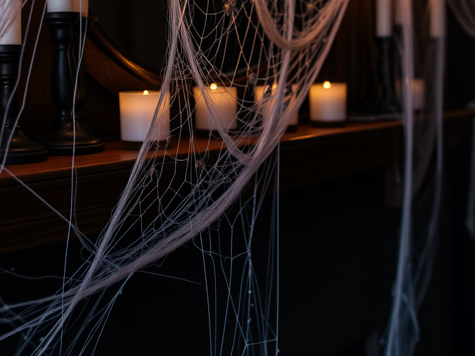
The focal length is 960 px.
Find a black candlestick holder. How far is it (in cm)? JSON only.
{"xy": [69, 87], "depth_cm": 84.0}
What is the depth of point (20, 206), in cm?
73.4
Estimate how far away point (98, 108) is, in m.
0.966
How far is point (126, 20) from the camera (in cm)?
98.3
